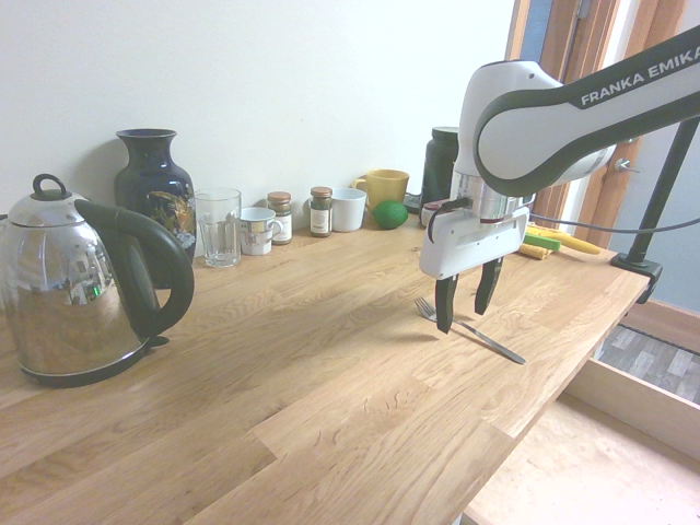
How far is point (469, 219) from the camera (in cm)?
53.8
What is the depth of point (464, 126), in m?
0.524
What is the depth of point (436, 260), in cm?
52.7
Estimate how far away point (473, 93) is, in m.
0.507
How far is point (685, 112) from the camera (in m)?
0.320
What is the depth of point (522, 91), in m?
0.395
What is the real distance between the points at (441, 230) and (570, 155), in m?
0.175
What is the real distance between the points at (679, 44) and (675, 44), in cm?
0.3
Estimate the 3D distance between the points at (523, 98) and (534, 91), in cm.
1.1
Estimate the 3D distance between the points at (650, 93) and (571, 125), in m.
0.057
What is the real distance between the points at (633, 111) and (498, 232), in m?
0.268
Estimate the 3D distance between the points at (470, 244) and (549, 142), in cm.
20.0
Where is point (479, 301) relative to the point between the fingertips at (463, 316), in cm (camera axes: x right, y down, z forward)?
3.1, -2.1, 2.0
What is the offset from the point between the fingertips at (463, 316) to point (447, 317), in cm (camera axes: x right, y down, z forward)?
-3.3, -0.4, -4.3
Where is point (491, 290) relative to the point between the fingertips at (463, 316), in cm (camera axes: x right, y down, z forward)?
4.5, -3.9, 0.7
